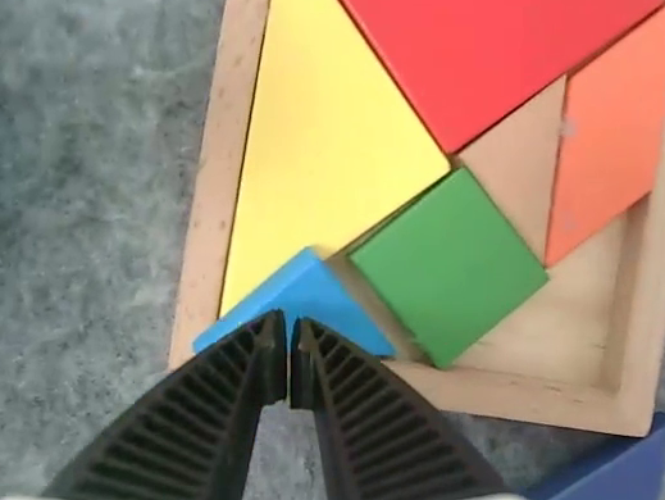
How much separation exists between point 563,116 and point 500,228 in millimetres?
33

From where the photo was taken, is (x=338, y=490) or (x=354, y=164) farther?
(x=354, y=164)

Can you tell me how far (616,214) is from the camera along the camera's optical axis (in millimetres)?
148

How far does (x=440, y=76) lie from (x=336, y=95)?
0.026m

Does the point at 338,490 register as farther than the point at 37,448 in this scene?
No

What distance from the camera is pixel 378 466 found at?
0.088 metres

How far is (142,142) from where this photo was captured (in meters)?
0.145

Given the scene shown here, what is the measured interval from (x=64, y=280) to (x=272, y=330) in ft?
0.198

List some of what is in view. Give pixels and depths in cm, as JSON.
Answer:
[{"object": "big yellow triangle", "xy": [320, 151], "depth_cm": 14.2}, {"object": "square wooden tray", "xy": [209, 187], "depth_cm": 13.8}, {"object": "green square", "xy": [446, 264], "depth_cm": 14.4}, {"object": "big red triangle", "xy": [473, 36], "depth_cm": 14.4}, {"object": "small light blue triangle", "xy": [294, 299], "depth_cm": 13.5}]

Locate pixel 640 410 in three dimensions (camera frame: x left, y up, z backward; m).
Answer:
(-0.079, -0.042, -0.151)

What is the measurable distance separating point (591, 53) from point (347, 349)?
9.9 cm

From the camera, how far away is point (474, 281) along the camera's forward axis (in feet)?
0.474

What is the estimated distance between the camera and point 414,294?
0.143 meters

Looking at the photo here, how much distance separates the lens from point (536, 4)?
146 mm

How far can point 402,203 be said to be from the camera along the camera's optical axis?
0.472 feet

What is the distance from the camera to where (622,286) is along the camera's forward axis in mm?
155

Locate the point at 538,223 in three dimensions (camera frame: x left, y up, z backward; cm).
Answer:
(-5.2, 0.7, -14.6)

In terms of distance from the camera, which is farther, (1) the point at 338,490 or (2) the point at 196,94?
(2) the point at 196,94
